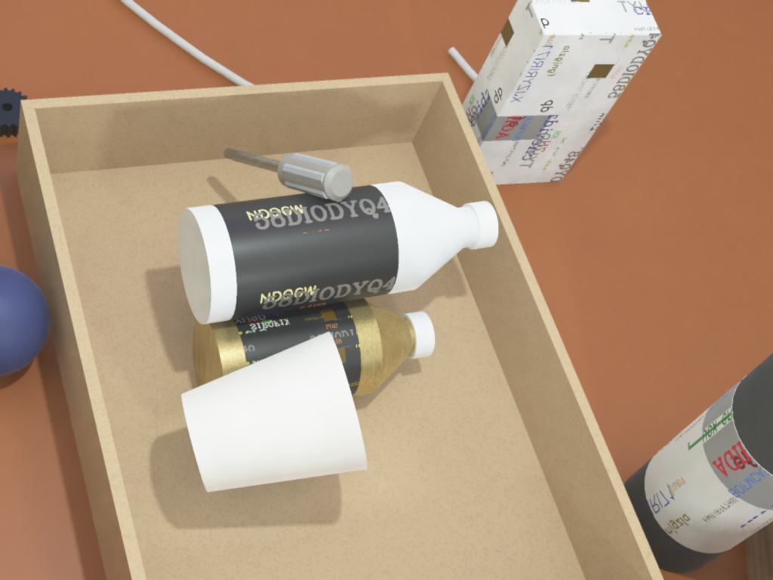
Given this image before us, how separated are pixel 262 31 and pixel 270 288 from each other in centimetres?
31.6

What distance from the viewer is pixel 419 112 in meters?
0.91

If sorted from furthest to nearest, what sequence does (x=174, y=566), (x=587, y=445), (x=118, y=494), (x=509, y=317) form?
(x=509, y=317) → (x=587, y=445) → (x=174, y=566) → (x=118, y=494)

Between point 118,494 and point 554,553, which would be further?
point 554,553

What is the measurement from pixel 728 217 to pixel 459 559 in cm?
39.8

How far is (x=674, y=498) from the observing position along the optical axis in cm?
76.2

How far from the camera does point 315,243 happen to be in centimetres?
72.0

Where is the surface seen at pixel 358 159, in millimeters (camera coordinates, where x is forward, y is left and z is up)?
(915, 20, 97)

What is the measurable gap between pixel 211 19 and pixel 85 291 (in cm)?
26.8

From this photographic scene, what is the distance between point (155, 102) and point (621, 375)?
37.9 cm

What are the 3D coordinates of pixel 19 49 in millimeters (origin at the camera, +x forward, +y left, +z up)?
(880, 263, 172)

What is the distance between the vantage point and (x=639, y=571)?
733mm

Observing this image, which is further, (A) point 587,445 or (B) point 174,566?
(A) point 587,445

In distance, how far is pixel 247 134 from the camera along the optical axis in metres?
0.86

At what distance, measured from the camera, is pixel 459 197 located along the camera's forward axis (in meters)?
0.88

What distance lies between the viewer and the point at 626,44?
828 millimetres

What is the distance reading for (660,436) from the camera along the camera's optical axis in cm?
86.9
